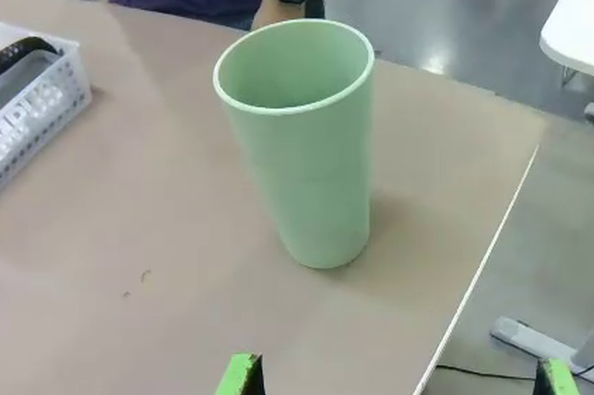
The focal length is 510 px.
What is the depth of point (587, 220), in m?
1.465
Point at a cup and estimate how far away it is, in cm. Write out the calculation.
Pixel: (292, 83)
Opposite edges: (238, 142), (370, 145)
Apparent size = sqrt((370 - 238)^2 + (145 - 142)^2) = 132 px
Real size ≈ 7.4 cm
Distance from the camera = focal length * real size / apparent size = 510 * 7.4 / 132 = 28.6 cm
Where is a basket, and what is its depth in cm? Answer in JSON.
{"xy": [51, 100], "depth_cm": 46.1}
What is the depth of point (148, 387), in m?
0.312
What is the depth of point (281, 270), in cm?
36.7
